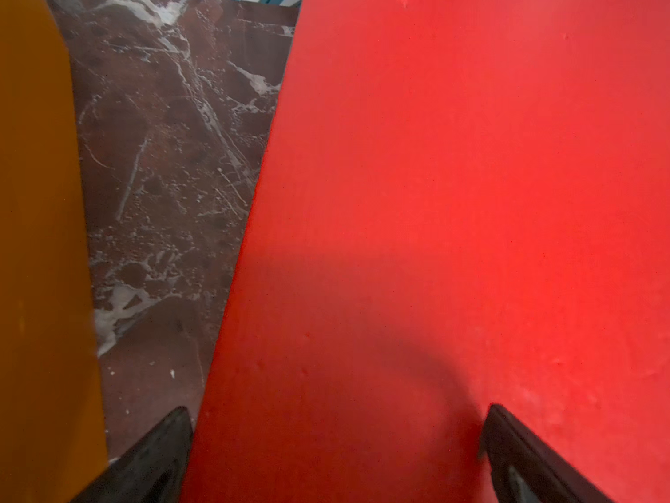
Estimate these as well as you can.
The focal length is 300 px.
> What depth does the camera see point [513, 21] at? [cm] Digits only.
16
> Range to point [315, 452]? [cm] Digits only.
10
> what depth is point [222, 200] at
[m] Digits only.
0.24
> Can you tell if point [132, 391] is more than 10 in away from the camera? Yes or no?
no
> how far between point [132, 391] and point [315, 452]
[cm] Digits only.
14
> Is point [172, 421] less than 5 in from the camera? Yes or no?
yes
